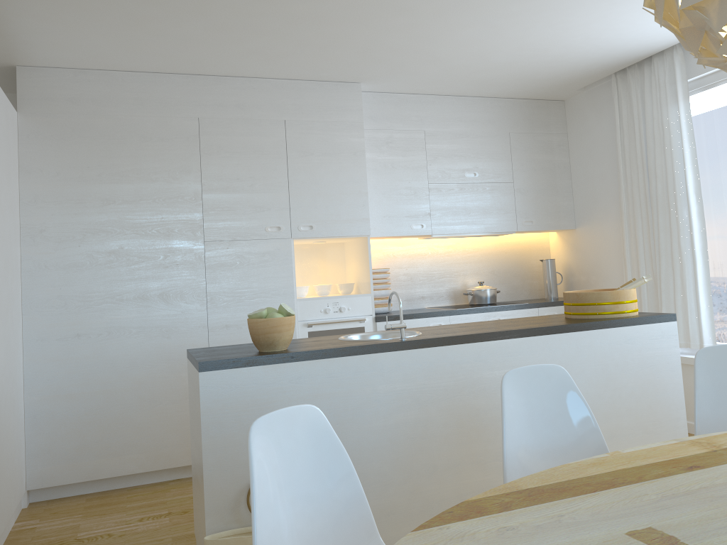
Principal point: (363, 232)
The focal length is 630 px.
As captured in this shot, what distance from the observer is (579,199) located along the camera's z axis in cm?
546

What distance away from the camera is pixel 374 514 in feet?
8.55

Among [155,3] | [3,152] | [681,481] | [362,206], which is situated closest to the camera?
[681,481]

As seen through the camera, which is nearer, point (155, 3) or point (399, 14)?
point (155, 3)

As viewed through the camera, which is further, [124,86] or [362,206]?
[362,206]

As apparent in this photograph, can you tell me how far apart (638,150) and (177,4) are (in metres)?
3.40

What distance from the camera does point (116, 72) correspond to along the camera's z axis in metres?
4.14

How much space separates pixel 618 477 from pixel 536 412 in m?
0.62

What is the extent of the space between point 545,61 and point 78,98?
3.20 m

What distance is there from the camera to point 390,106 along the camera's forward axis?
16.5ft

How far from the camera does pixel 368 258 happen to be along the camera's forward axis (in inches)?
183

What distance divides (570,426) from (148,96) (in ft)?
11.1

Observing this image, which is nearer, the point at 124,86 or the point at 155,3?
the point at 155,3

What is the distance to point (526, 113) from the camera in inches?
215

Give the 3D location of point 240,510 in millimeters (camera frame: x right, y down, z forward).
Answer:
(-476, 1074, 2428)

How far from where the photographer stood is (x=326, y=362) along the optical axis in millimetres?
2597

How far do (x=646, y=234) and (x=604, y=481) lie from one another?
3610 millimetres

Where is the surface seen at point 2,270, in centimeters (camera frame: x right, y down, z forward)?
(-190, 20, 331)

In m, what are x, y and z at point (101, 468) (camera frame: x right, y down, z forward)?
(-1.63, 1.46, 3.90)

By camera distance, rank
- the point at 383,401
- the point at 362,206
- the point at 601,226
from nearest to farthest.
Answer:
the point at 383,401
the point at 362,206
the point at 601,226

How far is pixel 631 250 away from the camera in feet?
15.8

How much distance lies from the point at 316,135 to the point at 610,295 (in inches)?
91.8

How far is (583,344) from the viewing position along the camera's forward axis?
120 inches
